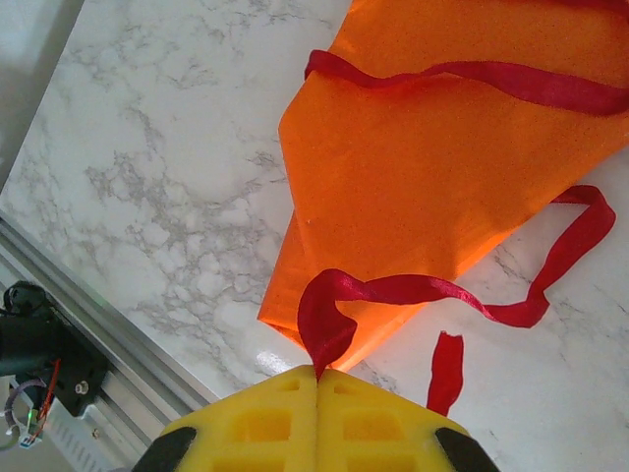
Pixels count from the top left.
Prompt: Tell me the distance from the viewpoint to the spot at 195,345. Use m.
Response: Estimated at 0.371 meters.

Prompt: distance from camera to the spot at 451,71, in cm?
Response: Estimated at 26.7 centimeters.

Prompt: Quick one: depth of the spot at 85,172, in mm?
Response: 484 millimeters, roughly.

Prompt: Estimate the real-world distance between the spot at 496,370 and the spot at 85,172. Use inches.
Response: About 19.7 inches.

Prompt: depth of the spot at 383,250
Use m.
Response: I'd estimate 0.269 meters.

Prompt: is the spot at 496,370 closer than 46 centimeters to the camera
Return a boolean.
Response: true

